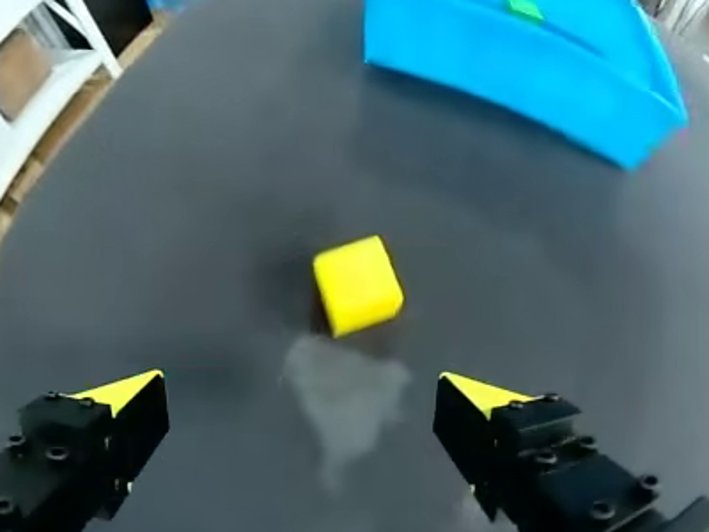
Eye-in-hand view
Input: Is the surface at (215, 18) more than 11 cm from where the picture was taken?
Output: yes
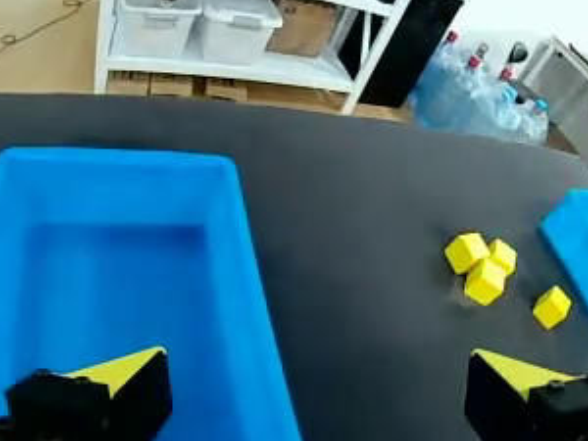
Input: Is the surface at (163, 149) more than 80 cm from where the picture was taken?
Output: no
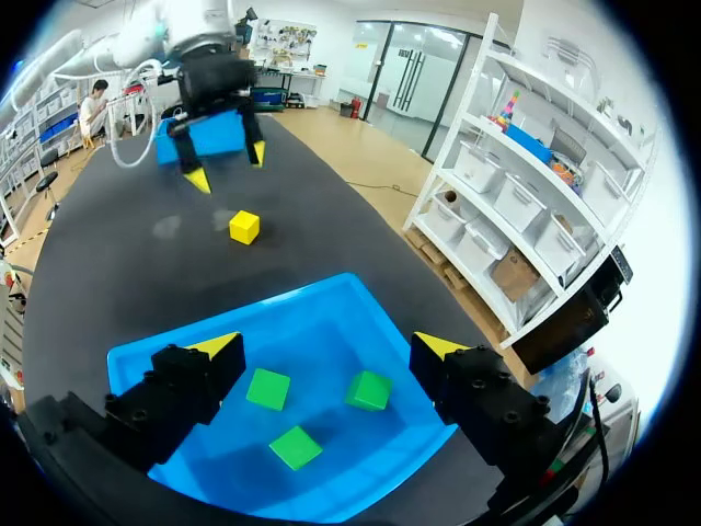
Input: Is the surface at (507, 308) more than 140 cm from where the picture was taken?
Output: no
